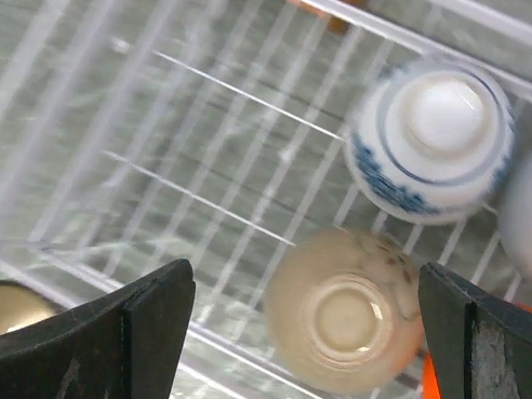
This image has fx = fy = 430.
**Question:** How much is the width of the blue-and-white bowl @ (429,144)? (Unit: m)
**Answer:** about 0.103m

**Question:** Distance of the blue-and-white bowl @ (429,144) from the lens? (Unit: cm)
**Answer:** about 25.3cm

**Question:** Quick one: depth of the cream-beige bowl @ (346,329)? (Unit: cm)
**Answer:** about 24.1cm

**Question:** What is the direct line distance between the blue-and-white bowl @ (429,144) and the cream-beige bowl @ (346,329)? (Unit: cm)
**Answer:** about 11.9cm

